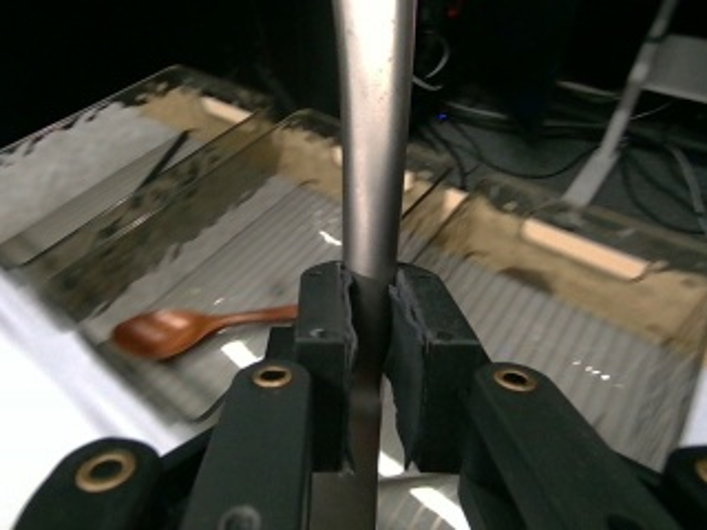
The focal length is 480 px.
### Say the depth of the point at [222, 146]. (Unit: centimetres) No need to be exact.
approx. 40 centimetres

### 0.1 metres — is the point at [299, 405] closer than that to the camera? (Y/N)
Y

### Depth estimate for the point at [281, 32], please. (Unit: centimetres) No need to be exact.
approx. 140 centimetres

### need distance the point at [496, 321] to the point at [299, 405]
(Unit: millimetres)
approx. 317 millimetres

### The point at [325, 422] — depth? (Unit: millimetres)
approx. 73 millimetres

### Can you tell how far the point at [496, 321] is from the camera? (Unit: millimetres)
approx. 357 millimetres

